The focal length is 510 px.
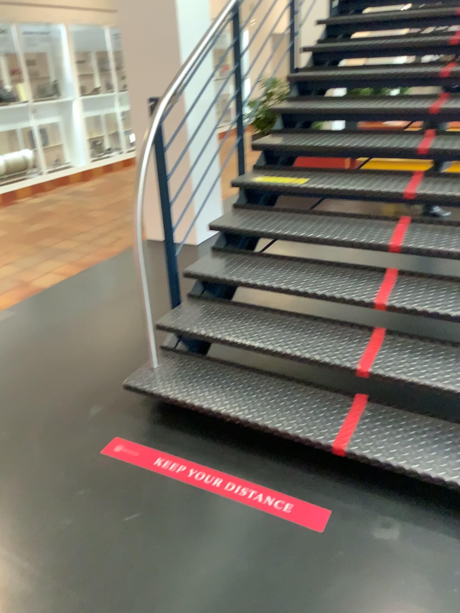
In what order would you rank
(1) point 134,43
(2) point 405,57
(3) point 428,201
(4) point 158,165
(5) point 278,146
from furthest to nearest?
(1) point 134,43 → (2) point 405,57 → (5) point 278,146 → (3) point 428,201 → (4) point 158,165

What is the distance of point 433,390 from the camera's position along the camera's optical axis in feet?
6.77

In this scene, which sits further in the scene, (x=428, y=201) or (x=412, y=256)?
(x=428, y=201)

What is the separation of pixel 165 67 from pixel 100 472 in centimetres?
347

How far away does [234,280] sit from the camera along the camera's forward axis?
8.51 feet

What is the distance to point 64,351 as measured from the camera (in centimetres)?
292

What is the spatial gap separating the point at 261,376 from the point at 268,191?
113 cm

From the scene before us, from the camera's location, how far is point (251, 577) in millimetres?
1597

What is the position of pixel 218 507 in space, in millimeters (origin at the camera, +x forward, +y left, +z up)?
(1843, 40, -756)

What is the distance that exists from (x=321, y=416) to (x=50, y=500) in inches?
43.0

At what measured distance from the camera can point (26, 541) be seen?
1.76 m

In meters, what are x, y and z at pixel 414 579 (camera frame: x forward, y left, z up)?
(1.57, -0.57, -0.87)

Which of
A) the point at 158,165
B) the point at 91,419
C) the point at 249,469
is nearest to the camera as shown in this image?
the point at 249,469

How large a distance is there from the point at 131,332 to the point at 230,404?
46.1 inches

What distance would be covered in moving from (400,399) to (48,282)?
109 inches

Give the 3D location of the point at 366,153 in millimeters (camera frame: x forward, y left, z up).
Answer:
(2963, -804, 856)

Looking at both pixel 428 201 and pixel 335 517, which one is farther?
pixel 428 201

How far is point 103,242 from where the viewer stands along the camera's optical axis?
4.71m

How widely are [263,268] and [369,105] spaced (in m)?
1.36

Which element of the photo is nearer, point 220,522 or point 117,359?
point 220,522

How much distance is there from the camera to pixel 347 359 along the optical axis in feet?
6.89

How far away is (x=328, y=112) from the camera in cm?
320

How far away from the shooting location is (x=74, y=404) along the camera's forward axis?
2461 millimetres
